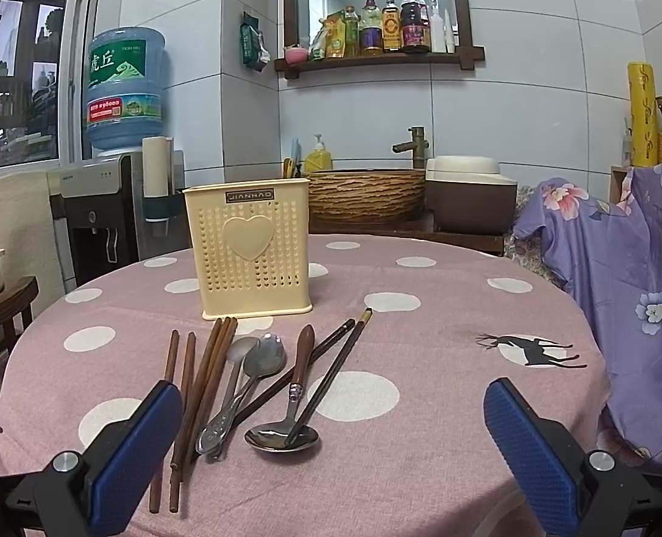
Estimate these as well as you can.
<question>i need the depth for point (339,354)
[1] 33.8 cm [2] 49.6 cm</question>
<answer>[1]</answer>
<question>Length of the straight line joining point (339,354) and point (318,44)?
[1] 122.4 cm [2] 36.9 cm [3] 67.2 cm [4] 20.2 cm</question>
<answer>[1]</answer>
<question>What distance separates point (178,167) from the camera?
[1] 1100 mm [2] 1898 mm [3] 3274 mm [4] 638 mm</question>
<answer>[1]</answer>
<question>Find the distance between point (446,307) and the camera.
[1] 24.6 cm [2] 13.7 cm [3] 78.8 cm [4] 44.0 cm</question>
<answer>[4]</answer>
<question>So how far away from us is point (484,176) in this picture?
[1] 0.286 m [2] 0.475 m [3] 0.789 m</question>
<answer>[3]</answer>
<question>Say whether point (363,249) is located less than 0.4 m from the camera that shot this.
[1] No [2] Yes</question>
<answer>[1]</answer>
